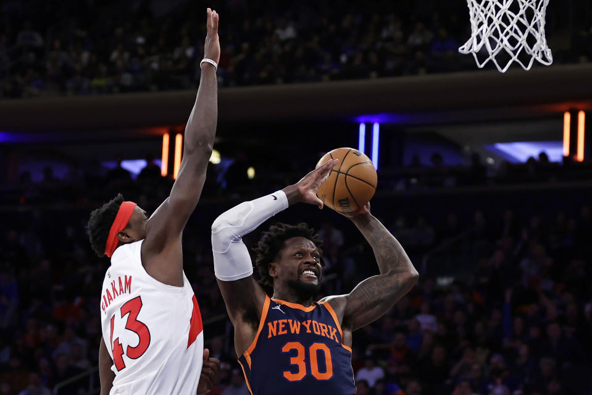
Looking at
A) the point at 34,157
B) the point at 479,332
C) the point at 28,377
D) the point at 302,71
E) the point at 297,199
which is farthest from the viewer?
the point at 34,157

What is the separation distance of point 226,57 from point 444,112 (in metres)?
4.14

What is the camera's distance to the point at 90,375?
19.1 meters

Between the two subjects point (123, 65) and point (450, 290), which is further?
point (123, 65)

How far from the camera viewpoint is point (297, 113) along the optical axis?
26689mm

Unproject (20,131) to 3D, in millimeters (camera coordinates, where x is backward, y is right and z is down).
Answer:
(-29300, -5417, -1285)

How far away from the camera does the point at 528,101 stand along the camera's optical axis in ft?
82.3

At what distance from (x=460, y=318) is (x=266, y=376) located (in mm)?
11518

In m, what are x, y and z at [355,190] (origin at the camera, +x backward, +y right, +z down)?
(-7.54, 0.30, -0.04)

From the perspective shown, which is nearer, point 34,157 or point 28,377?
point 28,377

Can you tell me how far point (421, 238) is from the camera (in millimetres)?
22638

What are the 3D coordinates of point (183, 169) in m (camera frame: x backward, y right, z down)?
(-5.80, -0.44, -0.11)

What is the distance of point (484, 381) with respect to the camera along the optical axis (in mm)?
15962

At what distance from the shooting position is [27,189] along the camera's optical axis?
29.3 meters

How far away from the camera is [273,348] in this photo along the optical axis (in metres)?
6.69

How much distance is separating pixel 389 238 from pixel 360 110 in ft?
61.2

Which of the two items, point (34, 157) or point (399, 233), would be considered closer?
point (399, 233)

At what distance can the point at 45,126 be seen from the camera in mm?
28544

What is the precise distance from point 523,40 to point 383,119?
18171 mm

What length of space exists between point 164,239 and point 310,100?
2051cm

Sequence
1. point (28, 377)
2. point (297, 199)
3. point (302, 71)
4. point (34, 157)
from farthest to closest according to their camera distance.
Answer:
point (34, 157), point (302, 71), point (28, 377), point (297, 199)

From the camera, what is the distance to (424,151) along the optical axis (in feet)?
99.1

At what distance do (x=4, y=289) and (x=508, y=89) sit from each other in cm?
883
